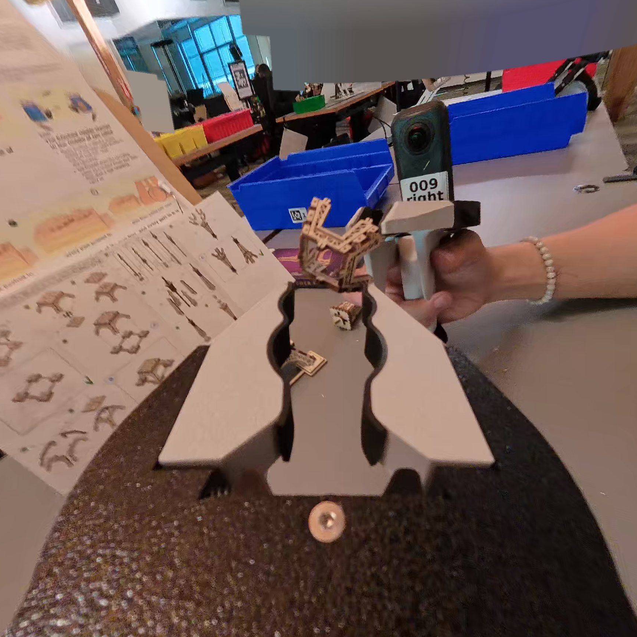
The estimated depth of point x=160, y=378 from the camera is 34.1cm.
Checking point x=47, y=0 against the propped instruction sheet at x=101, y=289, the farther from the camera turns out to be point x=47, y=0.
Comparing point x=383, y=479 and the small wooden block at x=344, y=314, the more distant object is the small wooden block at x=344, y=314.
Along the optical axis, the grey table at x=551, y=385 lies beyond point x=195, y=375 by 15.5cm.
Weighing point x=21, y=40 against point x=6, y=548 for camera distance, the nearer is point x=6, y=548.
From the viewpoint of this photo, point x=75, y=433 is 27.7cm away.
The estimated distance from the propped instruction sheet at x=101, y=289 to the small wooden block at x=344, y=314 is 26.2cm.
